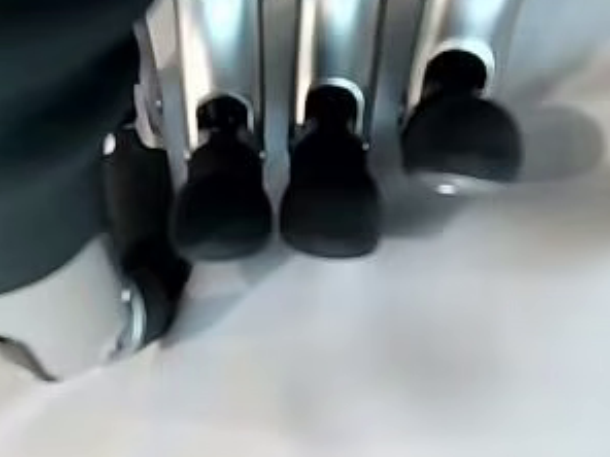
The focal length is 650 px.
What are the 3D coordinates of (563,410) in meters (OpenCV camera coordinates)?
(0.040, 0.029, 0.107)

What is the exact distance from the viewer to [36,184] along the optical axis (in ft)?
0.210

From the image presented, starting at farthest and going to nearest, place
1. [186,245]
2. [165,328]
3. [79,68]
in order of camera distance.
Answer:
[165,328] > [186,245] > [79,68]

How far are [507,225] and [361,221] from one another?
32 millimetres

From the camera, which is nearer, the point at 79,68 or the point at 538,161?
the point at 79,68

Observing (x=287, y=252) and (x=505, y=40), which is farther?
(x=287, y=252)

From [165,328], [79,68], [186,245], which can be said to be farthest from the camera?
[165,328]

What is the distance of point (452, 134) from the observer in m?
0.105

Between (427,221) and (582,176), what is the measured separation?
0.028 metres

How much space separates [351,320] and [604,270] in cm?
4.4

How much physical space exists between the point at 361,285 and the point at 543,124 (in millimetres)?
46

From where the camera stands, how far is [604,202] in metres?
0.119

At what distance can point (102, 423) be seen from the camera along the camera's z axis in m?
0.143

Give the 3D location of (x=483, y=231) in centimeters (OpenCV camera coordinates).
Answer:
(3.3, 0.1, 12.5)

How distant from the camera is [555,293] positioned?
114 millimetres

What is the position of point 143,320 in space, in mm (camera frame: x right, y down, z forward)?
(-27, 16, 107)

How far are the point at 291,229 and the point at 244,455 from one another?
0.046 meters

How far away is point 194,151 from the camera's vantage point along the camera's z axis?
0.118 m

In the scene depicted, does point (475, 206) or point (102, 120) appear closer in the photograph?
point (102, 120)

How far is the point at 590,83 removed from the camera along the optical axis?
130mm

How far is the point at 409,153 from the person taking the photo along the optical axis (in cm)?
10.9

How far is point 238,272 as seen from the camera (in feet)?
0.478

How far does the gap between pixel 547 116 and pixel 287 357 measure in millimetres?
69
